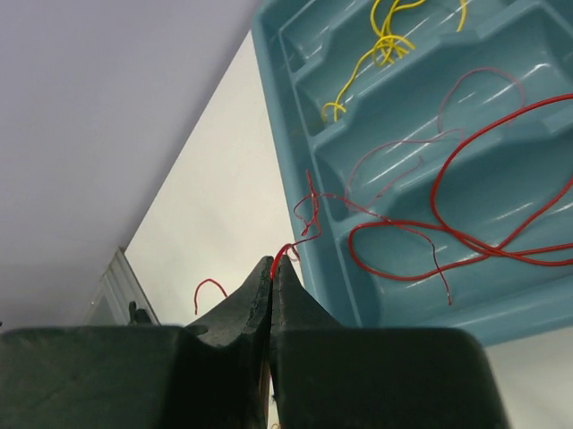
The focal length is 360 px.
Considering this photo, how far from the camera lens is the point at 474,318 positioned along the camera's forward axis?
0.23 meters

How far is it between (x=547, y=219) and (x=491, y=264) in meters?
0.06

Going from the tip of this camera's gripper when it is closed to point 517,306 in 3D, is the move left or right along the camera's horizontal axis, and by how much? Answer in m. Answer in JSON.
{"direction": "right", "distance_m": 0.147}

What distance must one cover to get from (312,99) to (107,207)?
489 millimetres

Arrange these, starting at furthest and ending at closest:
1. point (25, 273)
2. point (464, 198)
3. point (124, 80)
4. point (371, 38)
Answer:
point (25, 273)
point (124, 80)
point (371, 38)
point (464, 198)

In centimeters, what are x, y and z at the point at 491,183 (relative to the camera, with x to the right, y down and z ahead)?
(17.6, -2.9, 30.5)

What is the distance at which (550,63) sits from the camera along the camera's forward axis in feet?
1.04

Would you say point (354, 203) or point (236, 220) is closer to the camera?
point (354, 203)

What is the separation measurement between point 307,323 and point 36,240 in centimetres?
76.5

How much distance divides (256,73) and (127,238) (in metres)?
0.45

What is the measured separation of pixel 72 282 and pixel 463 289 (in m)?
0.76

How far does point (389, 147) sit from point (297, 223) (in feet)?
0.48

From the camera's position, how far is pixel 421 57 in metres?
0.34

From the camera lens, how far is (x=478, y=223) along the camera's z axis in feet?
1.05

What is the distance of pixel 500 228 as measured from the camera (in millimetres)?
310

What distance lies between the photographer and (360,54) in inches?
17.54

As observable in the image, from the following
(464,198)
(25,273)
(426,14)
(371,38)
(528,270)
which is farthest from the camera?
(25,273)

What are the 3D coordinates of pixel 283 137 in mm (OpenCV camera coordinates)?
(-6, -91, 401)

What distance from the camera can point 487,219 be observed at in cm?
31.5

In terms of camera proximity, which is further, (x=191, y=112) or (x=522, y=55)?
(x=191, y=112)

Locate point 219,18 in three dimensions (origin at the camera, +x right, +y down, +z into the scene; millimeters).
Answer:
(-133, -386, 679)

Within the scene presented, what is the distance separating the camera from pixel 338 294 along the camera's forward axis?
32.3 centimetres

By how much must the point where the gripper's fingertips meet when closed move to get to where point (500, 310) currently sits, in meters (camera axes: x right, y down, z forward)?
(0.140, 0.040, 0.072)

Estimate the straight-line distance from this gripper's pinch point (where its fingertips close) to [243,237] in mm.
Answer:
390

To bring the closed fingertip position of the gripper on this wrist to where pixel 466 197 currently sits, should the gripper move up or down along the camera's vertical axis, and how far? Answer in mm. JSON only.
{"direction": "up", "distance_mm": 36}

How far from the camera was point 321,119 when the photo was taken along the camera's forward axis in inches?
18.69

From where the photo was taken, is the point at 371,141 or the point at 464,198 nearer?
the point at 464,198
